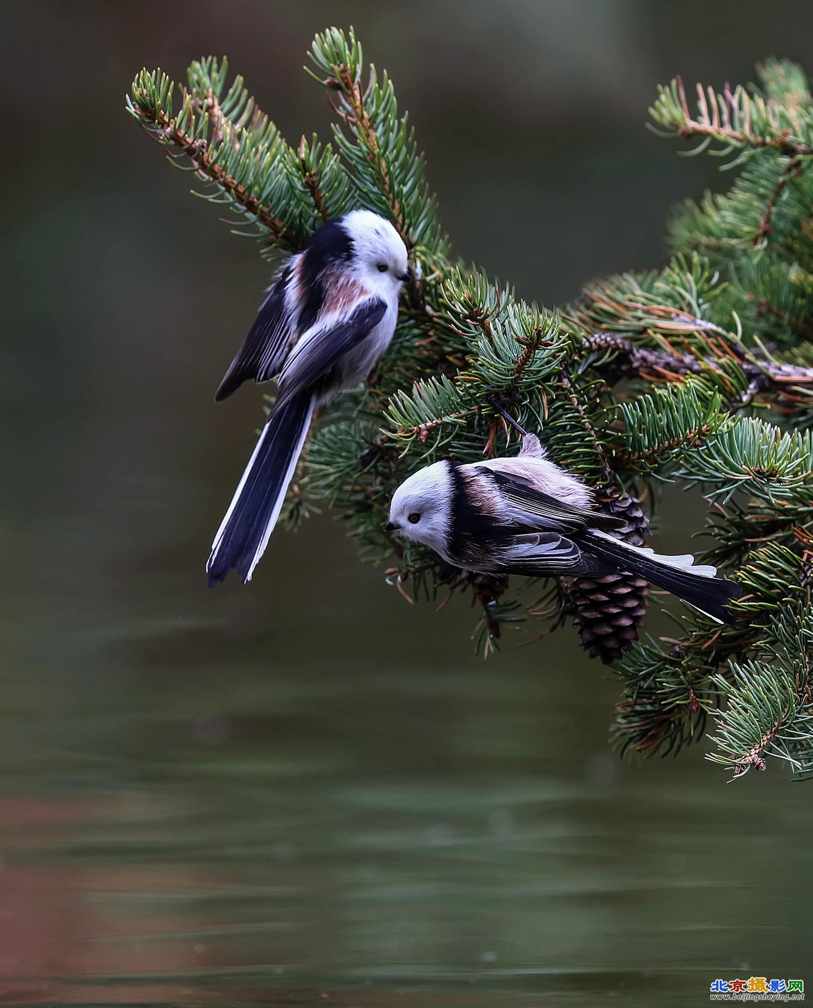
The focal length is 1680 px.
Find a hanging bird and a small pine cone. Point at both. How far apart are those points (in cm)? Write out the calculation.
Hanging bird: at (309, 364), depth ≈ 58.7 cm
Small pine cone: at (613, 592), depth ≈ 55.3 cm
Gap across the image ≈ 12.8 cm
Depth gap = 58.7 - 55.3 = 3.4 cm
Total distance = √(gap across the image² + depth gap²) = √(12.8² + 3.4²) = 13.2 cm
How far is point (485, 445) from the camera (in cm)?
57.1
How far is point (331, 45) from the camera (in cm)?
60.4
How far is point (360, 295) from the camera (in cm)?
59.2
